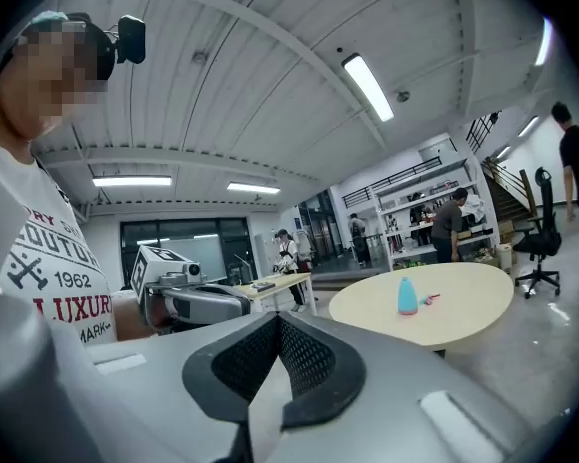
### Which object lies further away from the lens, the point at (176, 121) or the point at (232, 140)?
The farther one is the point at (232, 140).

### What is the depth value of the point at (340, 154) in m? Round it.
It's about 3.0 metres away.

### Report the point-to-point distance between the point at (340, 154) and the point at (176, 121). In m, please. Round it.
About 3.0 metres.

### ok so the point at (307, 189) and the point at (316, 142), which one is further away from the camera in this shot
Looks like the point at (307, 189).

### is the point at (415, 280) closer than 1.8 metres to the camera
Yes

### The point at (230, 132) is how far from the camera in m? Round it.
1.8 metres.

